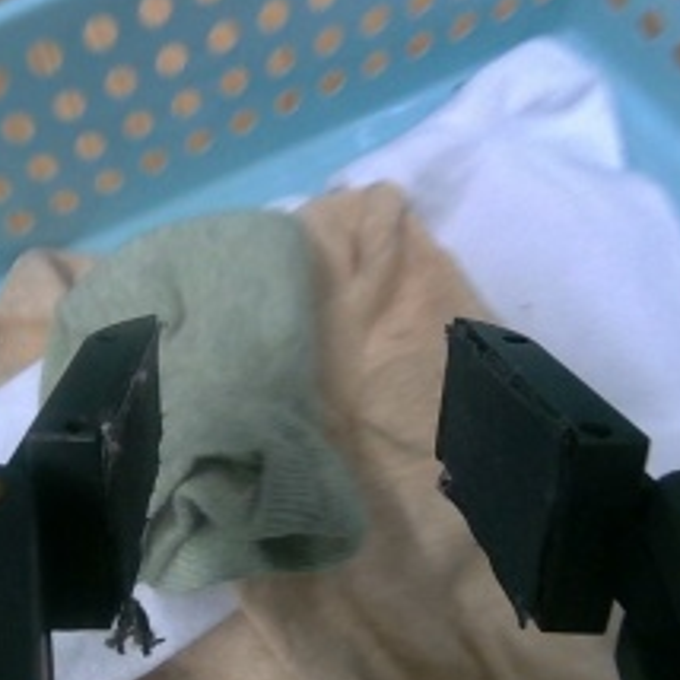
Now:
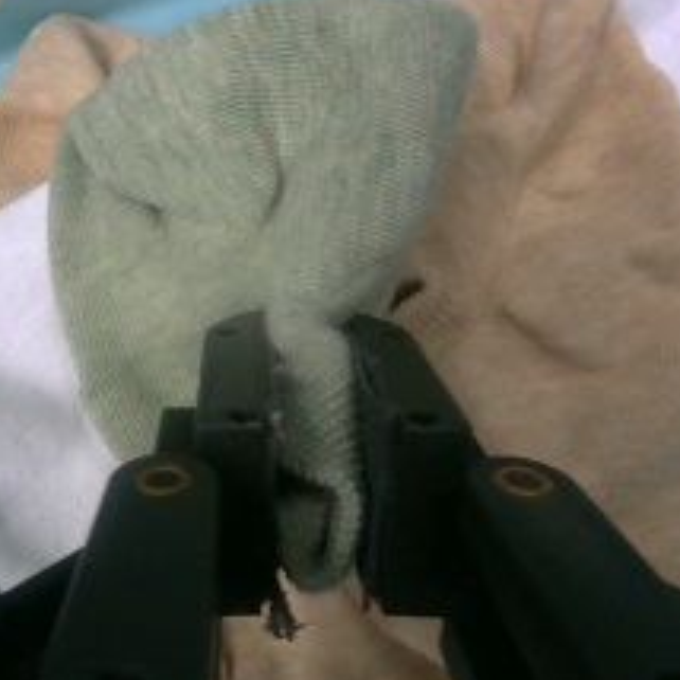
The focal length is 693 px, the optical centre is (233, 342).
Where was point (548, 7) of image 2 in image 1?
[365, 214]
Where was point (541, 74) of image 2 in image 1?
[366, 257]
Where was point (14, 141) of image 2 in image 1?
[4, 342]
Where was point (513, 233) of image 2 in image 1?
[362, 366]
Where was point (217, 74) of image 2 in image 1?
[139, 283]
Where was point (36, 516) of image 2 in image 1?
hidden
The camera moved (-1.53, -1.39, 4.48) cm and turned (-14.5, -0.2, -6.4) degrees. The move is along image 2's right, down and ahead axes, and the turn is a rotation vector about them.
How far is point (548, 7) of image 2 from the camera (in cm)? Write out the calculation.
In image 1: (365, 214)
Lens distortion: small
Without the rotation = (365, 214) rotated by (14.5, 0.2, 6.4) degrees = (403, 37)
Shift in x = 403 - 548 = -145 px
Pixels from centre = 403 - 233 = 170 px
Depth = (focal length * move right - pixels from centre * move ahead) / shift = (693 * (-1.53) - 170 * 4.48) / (-145) = (-1060.29 - 761.6) / (-145) = -1821.89 / (-145) = 12.6 cm
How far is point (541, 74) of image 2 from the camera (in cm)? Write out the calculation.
In image 1: (366, 257)
Lens distortion: small
Without the rotation = (366, 257) rotated by (14.5, 0.2, 6.4) degrees = (397, 86)
Shift in x = 397 - 541 = -144 px
Pixels from centre = 397 - 233 = 164 px
Depth = (focal length * move right - pixels from centre * move ahead) / shift = (693 * (-1.53) - 164 * 4.48) / (-144) = (-1060.29 - 734.72) / (-144) = -1795.01 / (-144) = 12.5 cm
